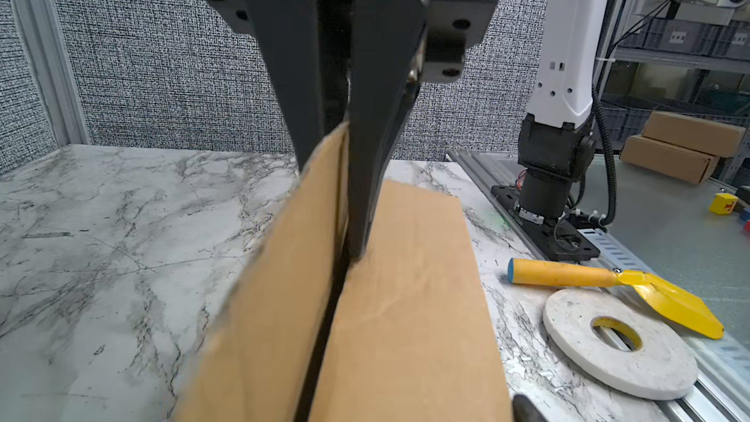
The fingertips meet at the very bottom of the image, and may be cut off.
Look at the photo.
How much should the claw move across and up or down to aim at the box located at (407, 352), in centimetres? right 0.5; up 1.6
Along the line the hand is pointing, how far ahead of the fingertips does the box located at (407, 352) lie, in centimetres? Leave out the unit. 0.5
